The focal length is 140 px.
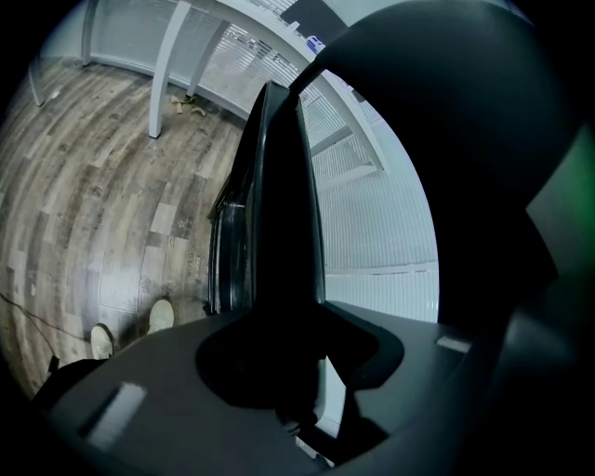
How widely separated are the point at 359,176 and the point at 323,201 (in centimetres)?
34.0

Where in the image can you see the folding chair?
[280,187]

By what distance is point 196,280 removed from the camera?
1.905 ft

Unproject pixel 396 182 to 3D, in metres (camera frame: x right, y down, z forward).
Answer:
(0.617, -0.328, 0.715)

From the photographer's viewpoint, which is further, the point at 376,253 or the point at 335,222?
the point at 335,222

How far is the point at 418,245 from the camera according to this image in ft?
1.910

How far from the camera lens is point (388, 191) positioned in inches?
29.40

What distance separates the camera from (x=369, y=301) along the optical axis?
702mm

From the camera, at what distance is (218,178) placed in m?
0.747

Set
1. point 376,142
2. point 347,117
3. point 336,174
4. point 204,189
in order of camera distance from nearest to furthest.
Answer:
point 347,117
point 376,142
point 204,189
point 336,174

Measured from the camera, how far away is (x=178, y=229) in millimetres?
563

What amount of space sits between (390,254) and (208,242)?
972mm

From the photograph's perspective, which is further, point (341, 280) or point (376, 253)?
point (341, 280)

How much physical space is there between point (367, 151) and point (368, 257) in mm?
595

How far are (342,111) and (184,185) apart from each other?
82.4cm

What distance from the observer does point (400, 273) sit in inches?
24.51

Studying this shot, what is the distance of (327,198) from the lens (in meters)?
1.078

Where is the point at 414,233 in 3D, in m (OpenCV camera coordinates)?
(0.626, -0.013, 0.609)
